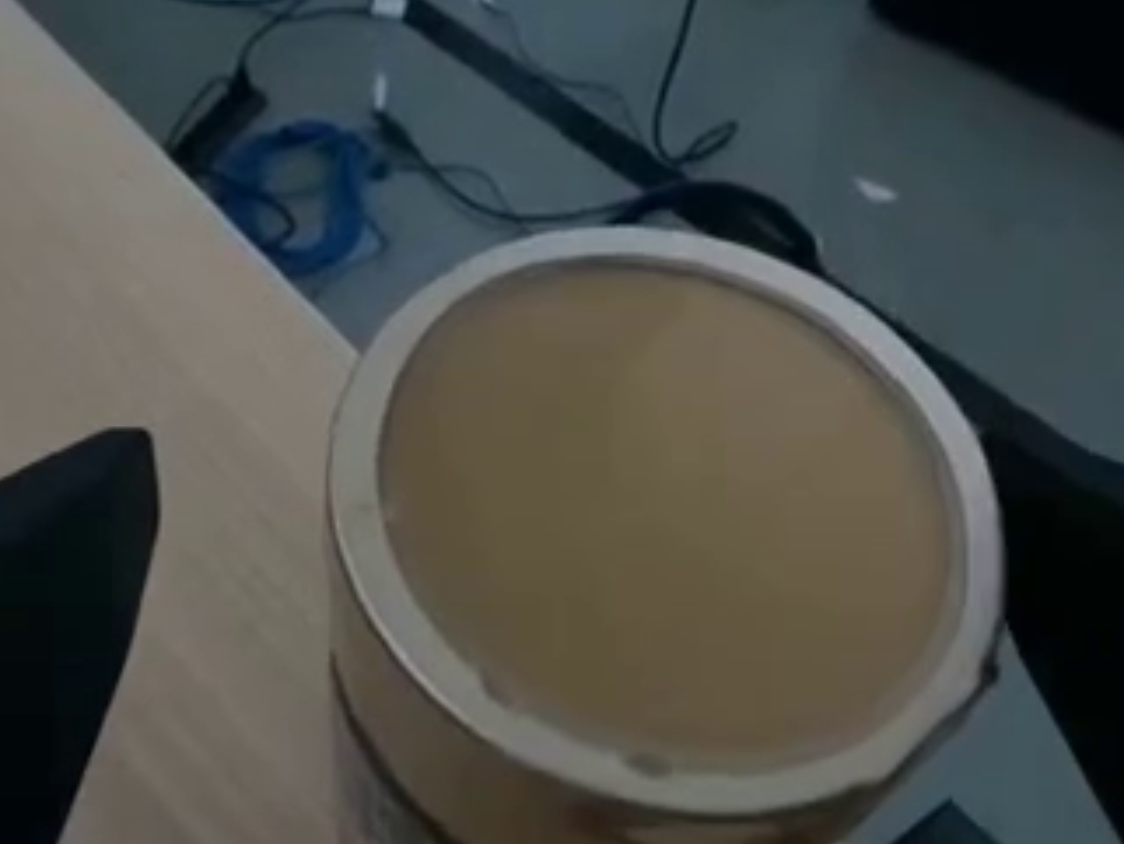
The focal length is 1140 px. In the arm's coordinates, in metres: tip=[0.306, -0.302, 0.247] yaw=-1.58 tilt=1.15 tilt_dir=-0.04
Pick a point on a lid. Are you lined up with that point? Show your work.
Lid: at (670, 537)
Going straight down, the gripper lands at: (569, 478)
Offset right in the picture ≈ 0.007 m
Offset up in the picture ≈ -0.011 m
Picture right, in the arm's axes = (cos(yaw), sin(yaw)) = (cos(-1.58), sin(-1.58)) = (-0.009, -1.000)
Picture up, in the arm's axes = (-sin(yaw), cos(yaw)) = (1.000, -0.009)
Move = offset right × picture right + offset up × picture up = 0.007 × (-0.009, -1.000) + (-0.011) × (1.000, -0.009) = (-0.011, -0.007) m
Target = tip + move = (0.306, -0.302) + (-0.011, -0.007) = (0.295, -0.309) m
Length of the move = √((-0.011)² + (-0.007)²) = 0.013 m
Lined up (within 0.02 m)? 0.013 < 0.02, so yes
